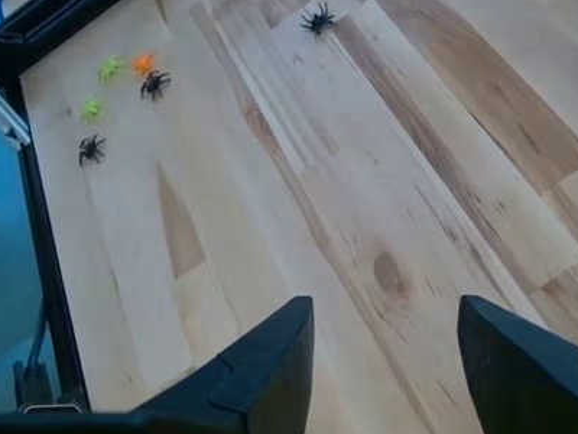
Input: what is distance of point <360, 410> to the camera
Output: 28.6 cm
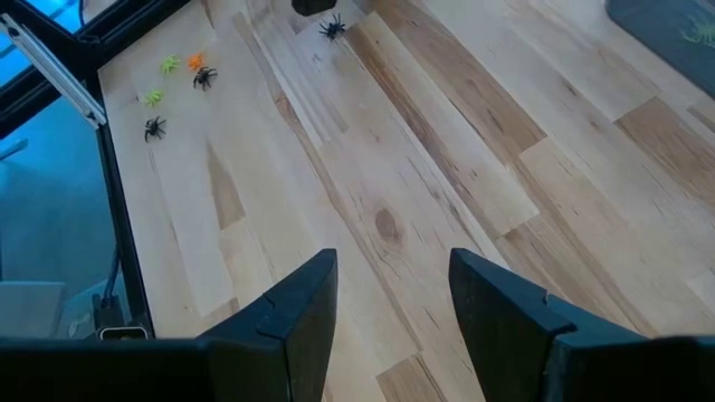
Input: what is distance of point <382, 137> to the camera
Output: 34.6 cm
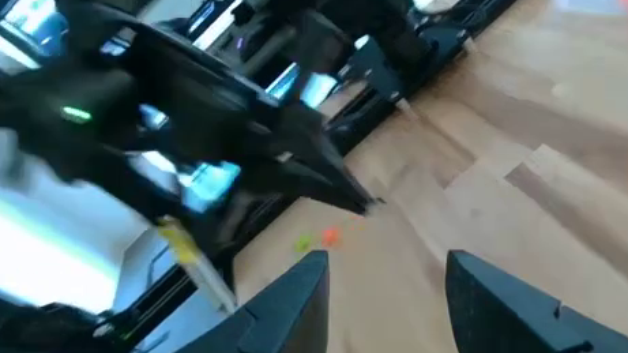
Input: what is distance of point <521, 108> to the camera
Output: 41.2 cm
